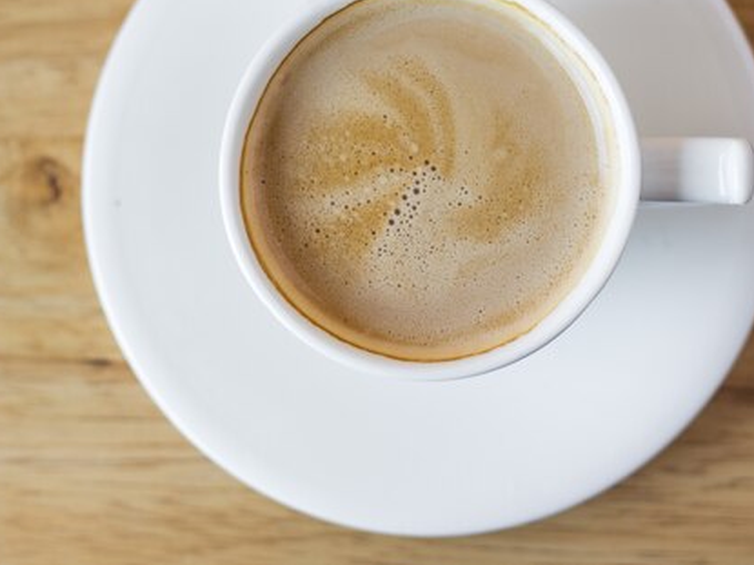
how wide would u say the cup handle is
about 1.3 cm

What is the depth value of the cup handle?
about 30.2 cm

